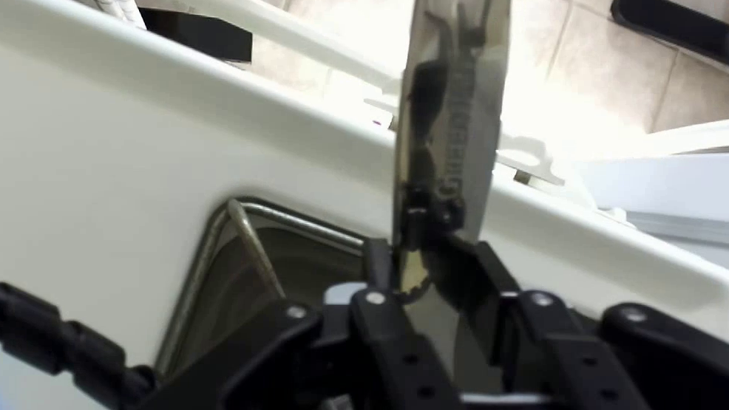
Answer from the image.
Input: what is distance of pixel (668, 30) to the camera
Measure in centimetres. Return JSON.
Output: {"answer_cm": 134.9}
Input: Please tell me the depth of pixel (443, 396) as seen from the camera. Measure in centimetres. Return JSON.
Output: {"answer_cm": 8.7}
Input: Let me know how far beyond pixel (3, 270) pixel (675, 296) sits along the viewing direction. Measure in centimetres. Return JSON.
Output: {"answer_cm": 8.7}
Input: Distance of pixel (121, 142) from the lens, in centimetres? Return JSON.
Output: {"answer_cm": 23.1}
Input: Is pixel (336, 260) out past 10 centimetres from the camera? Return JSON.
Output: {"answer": true}
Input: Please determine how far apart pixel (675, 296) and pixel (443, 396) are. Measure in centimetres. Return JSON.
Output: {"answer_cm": 27.2}
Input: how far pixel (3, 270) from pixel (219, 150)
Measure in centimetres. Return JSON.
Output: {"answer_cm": 10.6}
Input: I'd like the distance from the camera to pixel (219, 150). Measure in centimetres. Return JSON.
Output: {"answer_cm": 24.3}
